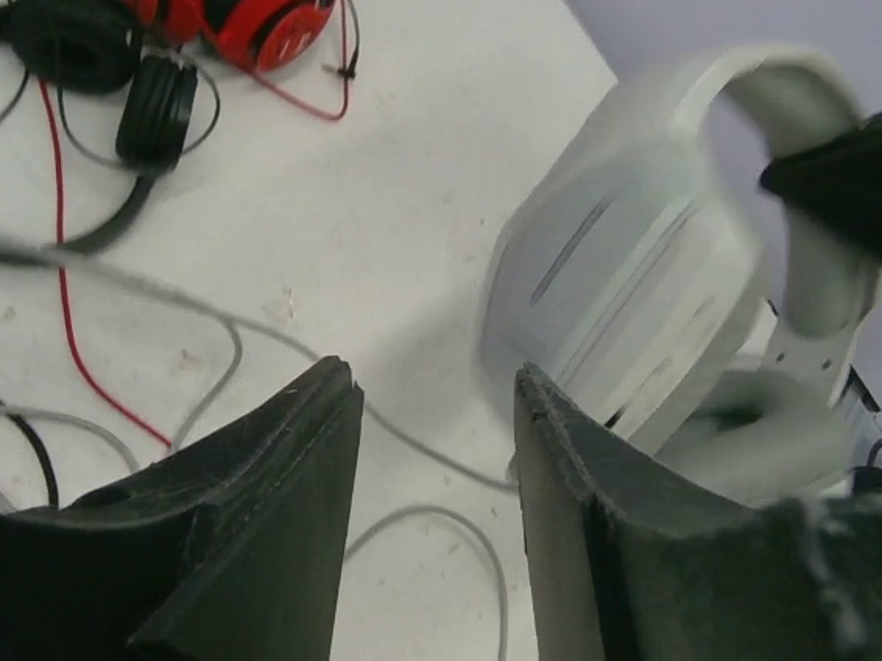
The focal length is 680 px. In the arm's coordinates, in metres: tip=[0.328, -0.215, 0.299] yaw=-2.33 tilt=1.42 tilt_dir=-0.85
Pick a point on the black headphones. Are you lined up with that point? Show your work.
Black headphones: at (70, 30)
Going straight down, the gripper lands at: (167, 540)
Gap right in the picture: about -0.121 m
Gap up in the picture: about 0.254 m
Picture right, in the arm's axes = (cos(yaw), sin(yaw)) = (cos(-2.33), sin(-2.33)) = (-0.688, -0.725)
Picture up, in the arm's axes = (-sin(yaw), cos(yaw)) = (0.725, -0.688)
Move = gap right * picture right + gap up * picture up = -0.121 * (-0.688, -0.725) + 0.254 * (0.725, -0.688) = (0.267, -0.087) m
New position = tip + move = (0.328, -0.215) + (0.267, -0.087) = (0.595, -0.302) m
Distance to move = sqrt(0.267^2 + (-0.087)^2) = 0.281 m
Lined up (within 0.02 m)? 0.281 >= 0.02, so no
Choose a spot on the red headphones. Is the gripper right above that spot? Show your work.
Red headphones: at (262, 10)
Going straight down, the gripper lands at: (167, 540)
Gap right in the picture: about -0.025 m (measured in the arm's xy plane; from this camera angle, the point appears right of the landing spot)
Gap up in the picture: about 0.317 m
Picture right, in the arm's axes = (cos(yaw), sin(yaw)) = (cos(-2.33), sin(-2.33)) = (-0.688, -0.725)
Picture up, in the arm's axes = (-sin(yaw), cos(yaw)) = (0.725, -0.688)
Move = gap right * picture right + gap up * picture up = -0.025 * (-0.688, -0.725) + 0.317 * (0.725, -0.688) = (0.247, -0.200) m
New position = tip + move = (0.328, -0.215) + (0.247, -0.200) = (0.575, -0.415) m
Distance to move = sqrt(0.247^2 + (-0.200)^2) = 0.318 m
Lined up (within 0.02 m)? 0.318 >= 0.02, so no
